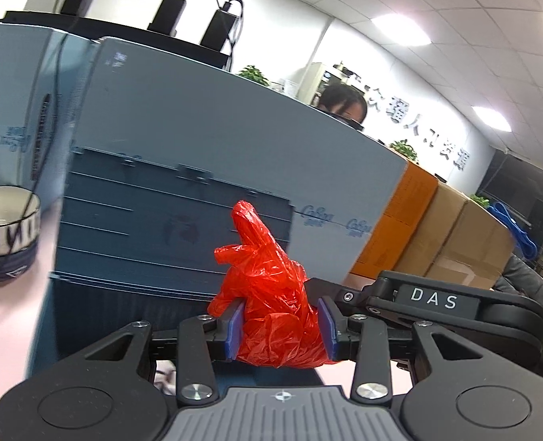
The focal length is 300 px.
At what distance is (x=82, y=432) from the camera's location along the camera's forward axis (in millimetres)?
39

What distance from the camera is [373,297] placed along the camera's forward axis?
0.419 ft

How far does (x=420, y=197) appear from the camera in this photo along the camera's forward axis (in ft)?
2.044

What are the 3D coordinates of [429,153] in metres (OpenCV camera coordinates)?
(2.918, -1.283, 4.902)

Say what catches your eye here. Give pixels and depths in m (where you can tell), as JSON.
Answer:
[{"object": "striped bowl", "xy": [1, 226]}, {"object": "orange box", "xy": [400, 222], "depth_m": 0.641}, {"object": "dark blue crate", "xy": [173, 226], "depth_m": 0.237}]

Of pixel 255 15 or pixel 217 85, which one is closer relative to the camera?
pixel 217 85

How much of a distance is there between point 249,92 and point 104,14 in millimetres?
4154

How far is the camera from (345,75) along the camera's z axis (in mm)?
3658

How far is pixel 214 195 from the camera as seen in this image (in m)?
0.253

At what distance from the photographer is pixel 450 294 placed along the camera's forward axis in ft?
0.346

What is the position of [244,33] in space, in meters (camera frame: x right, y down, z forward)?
(-0.380, -2.514, 3.446)

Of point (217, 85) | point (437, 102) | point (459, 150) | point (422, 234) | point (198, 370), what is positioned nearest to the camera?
point (198, 370)

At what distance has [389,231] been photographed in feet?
2.119

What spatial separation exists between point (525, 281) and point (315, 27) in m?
4.009

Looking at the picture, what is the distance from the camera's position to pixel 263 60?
3.668 metres

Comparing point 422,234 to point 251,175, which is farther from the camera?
point 422,234

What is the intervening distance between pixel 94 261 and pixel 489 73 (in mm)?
4217

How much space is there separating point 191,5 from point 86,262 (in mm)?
4178
